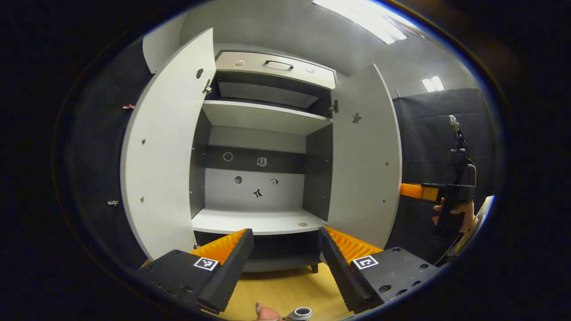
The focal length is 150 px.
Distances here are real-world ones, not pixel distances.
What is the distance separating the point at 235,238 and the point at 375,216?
331 mm

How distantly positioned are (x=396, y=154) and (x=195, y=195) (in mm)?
635

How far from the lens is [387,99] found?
0.836 feet

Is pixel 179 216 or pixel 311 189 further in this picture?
pixel 311 189

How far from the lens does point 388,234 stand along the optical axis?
0.760 ft

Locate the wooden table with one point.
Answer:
[285, 290]

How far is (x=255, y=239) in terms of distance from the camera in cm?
64.1

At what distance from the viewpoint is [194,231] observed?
13.58 inches

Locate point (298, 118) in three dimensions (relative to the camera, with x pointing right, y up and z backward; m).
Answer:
(0.053, 0.194, -0.517)

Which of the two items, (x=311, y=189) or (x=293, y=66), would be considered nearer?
(x=293, y=66)

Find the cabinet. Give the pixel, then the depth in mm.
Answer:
(263, 147), 686 mm

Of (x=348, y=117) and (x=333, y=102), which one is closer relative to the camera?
(x=348, y=117)

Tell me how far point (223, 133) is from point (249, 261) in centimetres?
66.3

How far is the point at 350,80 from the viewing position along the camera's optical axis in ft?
1.246

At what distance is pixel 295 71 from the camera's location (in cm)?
46.4

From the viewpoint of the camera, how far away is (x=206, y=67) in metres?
0.287

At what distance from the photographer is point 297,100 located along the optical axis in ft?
2.160

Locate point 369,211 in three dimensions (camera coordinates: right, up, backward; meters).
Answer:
(0.222, -0.144, -0.309)

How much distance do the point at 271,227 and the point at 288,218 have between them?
12.3 centimetres
